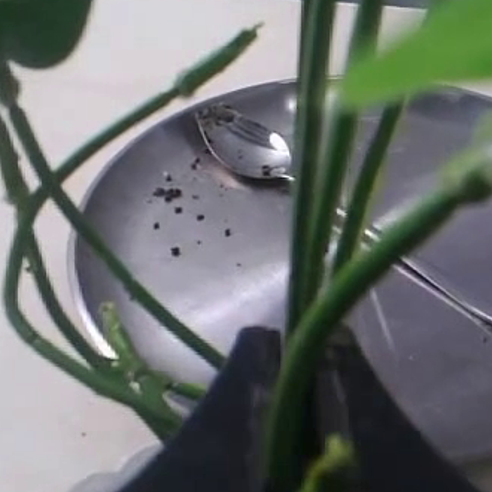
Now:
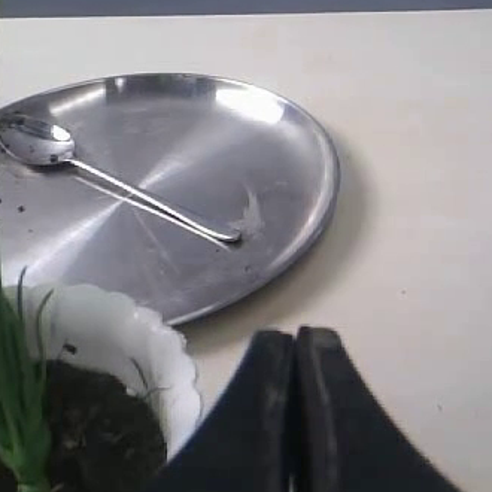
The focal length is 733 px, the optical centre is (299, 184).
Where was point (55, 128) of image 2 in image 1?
[271, 134]
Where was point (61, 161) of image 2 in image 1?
[276, 176]
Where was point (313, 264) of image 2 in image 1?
out of view
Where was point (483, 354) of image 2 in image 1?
out of view
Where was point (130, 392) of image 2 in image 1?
out of view
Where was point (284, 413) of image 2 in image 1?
on the gripper
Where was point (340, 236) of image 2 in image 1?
out of view
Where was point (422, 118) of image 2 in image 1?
out of view
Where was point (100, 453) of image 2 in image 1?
out of view
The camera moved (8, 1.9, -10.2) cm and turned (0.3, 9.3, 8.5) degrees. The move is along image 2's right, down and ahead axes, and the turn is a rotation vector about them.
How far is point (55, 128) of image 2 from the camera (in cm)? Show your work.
Same point in image 1: (271, 134)
Lens distortion: small
Corrected for the turn = (271, 134) rotated by (-0.3, -9.3, -8.5) degrees = (143, 151)
Disparity in x = 143 − 55 = 88 px
Pixels from centre = 143 − 299 = -156 px
Depth = (focal length × move right − pixels from centre × move ahead) ÷ disparity = (733 × 8 − (-156) × (-10.2)) ÷ 88 = (5864 − 1591.2) ÷ 88 = 4272.8 ÷ 88 = 48.6 cm
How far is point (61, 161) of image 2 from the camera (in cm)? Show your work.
Same point in image 1: (276, 176)
Lens distortion: small
Corrected for the turn = (276, 176) rotated by (-0.3, -9.3, -8.5) degrees = (155, 192)
Disparity in x = 155 − 61 = 94 px
Pixels from centre = 155 − 299 = -144 px
Depth = (focal length × move right − pixels from centre × move ahead) ÷ disparity = (733 × 8 − (-144) × (-10.2)) ÷ 94 = (5864 − 1468.8) ÷ 94 = 4395.2 ÷ 94 = 46.8 cm
